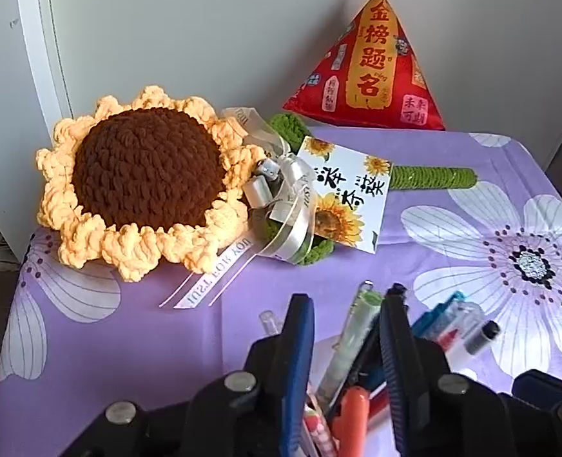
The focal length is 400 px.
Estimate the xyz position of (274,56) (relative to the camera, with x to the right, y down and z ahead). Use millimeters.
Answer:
(-18, -268, 581)

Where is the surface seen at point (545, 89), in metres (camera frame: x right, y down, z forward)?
(0.541, -0.291, 0.650)

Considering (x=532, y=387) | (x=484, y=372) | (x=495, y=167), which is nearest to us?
(x=532, y=387)

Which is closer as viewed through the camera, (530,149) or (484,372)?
(484,372)

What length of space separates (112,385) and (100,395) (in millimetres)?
12

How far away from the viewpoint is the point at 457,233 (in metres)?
0.354

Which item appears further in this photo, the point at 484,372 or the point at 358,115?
the point at 358,115

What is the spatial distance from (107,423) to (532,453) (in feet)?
0.281

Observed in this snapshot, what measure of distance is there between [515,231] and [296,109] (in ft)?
1.059

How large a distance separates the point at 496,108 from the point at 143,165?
69.6 centimetres

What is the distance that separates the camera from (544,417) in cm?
6.2

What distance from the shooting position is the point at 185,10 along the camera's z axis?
507mm

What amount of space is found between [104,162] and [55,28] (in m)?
0.399

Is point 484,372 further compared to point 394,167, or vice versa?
point 394,167

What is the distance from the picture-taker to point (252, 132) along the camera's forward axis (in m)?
0.333

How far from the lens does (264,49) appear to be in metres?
0.570

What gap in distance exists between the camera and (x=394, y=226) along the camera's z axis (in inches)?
14.06

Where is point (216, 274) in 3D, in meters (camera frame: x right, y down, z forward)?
(-0.049, 0.034, 0.292)

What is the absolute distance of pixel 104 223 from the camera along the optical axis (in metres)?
0.280

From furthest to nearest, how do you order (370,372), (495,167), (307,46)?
(307,46), (495,167), (370,372)

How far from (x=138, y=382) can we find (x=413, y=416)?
0.232 metres

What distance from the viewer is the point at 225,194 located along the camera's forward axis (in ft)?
1.061

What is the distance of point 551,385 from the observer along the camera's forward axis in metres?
0.113
